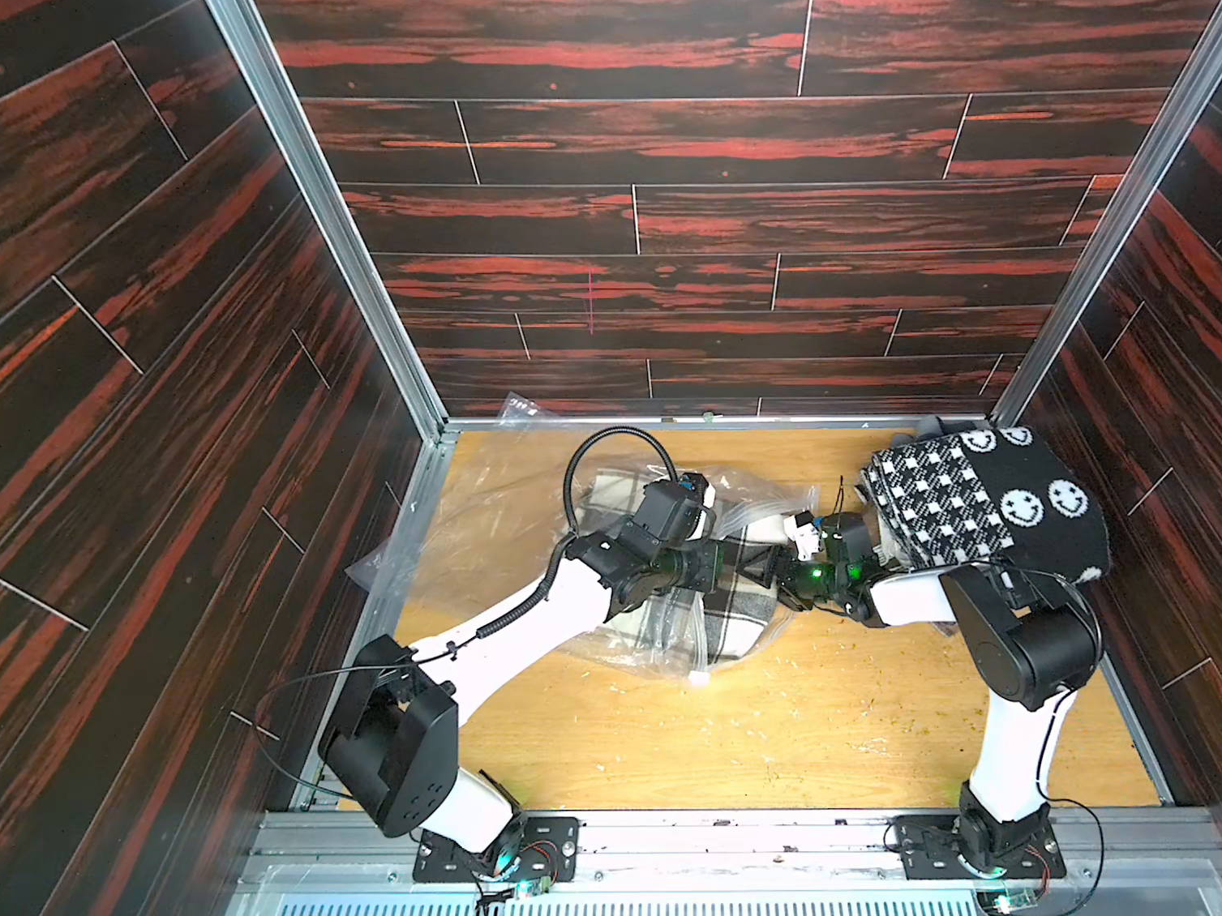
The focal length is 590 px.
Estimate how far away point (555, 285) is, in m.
0.996
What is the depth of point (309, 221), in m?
0.875
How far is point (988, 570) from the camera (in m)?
0.593
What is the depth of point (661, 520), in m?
0.633
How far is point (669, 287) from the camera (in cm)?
99.4
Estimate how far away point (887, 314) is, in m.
1.053
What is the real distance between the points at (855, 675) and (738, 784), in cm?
23.9
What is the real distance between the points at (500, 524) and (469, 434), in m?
0.285
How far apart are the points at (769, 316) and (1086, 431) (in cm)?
58.0
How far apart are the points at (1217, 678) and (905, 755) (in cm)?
39.9
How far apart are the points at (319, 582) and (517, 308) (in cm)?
54.2
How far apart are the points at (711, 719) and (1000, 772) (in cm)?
38.1
